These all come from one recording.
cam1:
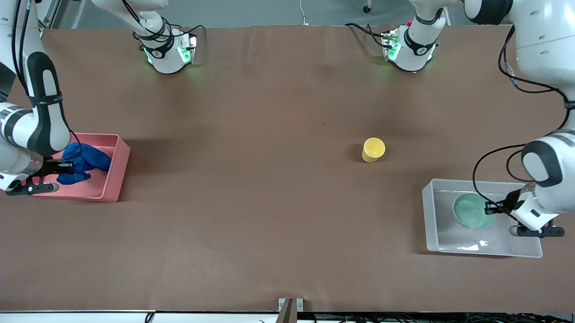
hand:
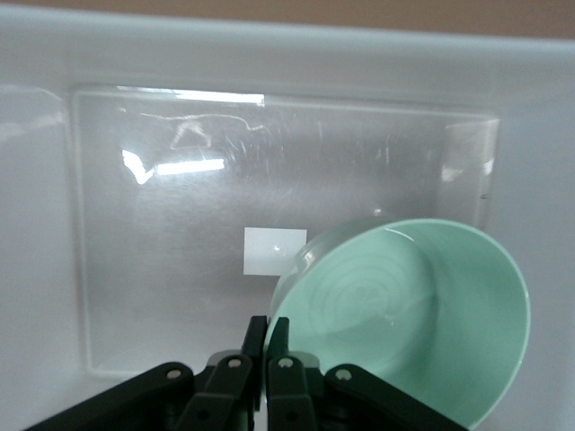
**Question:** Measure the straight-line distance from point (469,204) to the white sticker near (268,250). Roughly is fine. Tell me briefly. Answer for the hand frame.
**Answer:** About 6 in.

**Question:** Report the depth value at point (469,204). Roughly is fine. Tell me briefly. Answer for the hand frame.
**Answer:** About 10 in.

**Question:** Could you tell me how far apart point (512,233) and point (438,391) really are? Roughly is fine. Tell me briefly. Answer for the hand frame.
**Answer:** 5 in or so.

